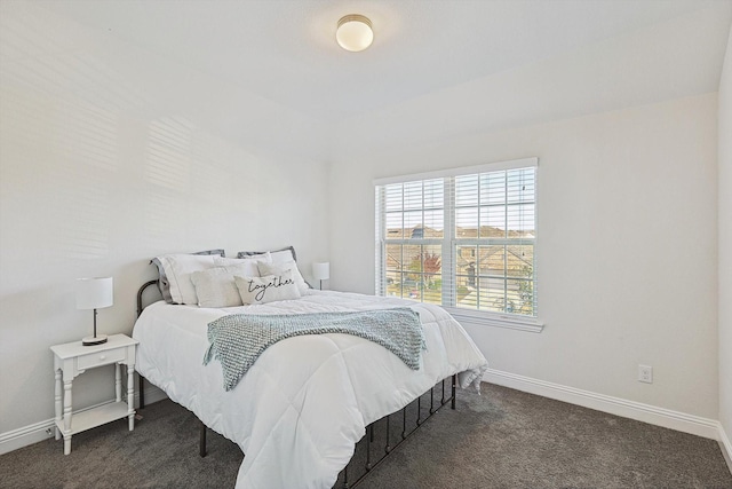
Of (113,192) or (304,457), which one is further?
(113,192)

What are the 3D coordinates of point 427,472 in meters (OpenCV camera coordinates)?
(0.34, 1.26, 2.03)

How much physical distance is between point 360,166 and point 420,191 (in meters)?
0.88

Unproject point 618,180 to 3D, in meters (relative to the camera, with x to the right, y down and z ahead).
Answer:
(1.91, -0.49, 2.77)

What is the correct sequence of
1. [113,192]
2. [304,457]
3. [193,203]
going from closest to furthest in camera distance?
[304,457] < [113,192] < [193,203]

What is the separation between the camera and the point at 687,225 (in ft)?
8.28

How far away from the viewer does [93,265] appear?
2.61m

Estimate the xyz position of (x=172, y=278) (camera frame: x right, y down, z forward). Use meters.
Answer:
(-1.49, 0.26, 2.81)

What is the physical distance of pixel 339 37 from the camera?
2291mm

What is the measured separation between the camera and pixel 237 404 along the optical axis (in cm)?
178

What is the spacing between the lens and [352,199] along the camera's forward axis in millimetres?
4469

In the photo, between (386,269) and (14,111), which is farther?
(386,269)

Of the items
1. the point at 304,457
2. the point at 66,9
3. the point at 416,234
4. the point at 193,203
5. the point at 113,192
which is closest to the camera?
the point at 304,457

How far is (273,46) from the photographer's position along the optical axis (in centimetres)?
259

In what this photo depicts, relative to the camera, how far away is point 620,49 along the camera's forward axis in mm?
2385

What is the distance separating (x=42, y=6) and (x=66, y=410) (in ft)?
8.01

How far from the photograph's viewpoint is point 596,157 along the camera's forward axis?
113 inches

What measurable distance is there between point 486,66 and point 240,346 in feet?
8.55

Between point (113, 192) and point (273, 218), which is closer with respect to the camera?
point (113, 192)

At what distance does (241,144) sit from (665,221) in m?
3.62

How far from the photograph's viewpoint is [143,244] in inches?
114

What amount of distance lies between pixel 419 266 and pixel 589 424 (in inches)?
78.9

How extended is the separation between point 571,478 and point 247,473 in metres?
1.71
